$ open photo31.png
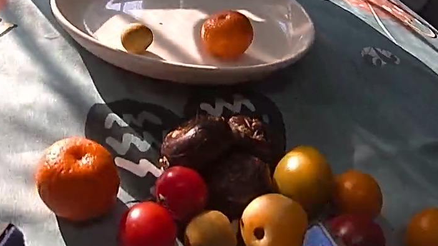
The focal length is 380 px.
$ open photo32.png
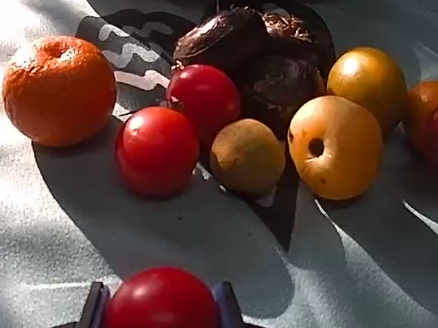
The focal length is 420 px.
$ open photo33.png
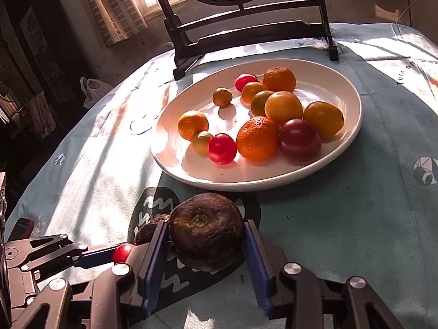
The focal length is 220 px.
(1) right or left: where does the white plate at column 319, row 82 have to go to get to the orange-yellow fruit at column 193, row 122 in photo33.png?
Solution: Left
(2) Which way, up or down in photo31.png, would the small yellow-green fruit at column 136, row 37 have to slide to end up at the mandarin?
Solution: Down
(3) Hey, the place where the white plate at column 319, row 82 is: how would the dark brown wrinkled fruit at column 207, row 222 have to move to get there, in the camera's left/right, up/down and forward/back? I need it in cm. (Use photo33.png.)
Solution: Right by 15.1 cm / up by 14.5 cm / forward by 15.1 cm
